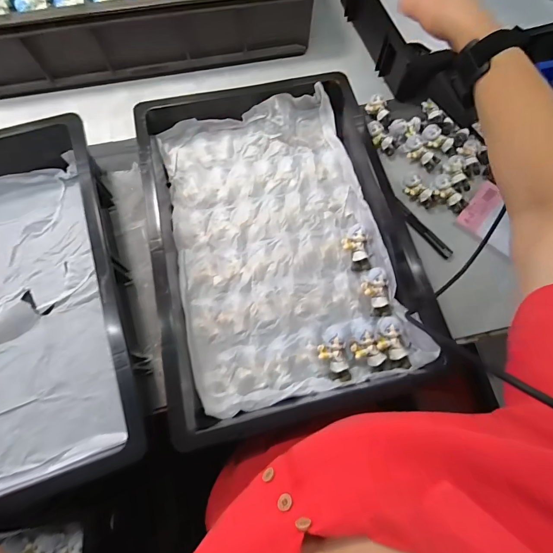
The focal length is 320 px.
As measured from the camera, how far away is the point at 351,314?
413 mm

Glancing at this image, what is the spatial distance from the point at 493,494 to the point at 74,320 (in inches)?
17.63

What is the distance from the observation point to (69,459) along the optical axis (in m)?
0.346

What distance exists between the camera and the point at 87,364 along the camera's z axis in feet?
1.334

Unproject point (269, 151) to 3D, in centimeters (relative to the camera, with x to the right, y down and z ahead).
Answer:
(-1.0, -18.8, 47.9)

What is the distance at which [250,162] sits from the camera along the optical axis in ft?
1.532

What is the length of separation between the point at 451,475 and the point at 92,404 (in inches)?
15.16

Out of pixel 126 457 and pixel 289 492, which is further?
pixel 126 457

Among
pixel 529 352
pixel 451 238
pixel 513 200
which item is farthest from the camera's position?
pixel 451 238

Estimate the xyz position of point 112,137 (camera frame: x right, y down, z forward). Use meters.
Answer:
(-0.260, -0.221, 0.512)

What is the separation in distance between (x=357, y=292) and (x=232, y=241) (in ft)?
0.583

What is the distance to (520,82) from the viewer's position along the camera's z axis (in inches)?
11.06

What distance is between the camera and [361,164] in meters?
0.453

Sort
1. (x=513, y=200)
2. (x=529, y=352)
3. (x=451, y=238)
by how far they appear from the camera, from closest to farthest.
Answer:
(x=529, y=352) < (x=513, y=200) < (x=451, y=238)

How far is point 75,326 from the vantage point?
1.357ft

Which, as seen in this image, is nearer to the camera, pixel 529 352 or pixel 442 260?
pixel 529 352

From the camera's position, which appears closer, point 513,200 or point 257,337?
point 513,200

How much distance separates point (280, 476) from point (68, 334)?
0.313 metres

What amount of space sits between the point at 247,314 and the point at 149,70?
0.445 metres

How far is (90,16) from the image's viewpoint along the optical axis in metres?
0.461

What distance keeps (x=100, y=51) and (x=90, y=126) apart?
113 mm

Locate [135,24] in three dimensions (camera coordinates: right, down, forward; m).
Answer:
(-0.209, -0.376, 0.475)

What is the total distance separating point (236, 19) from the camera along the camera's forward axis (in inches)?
19.62
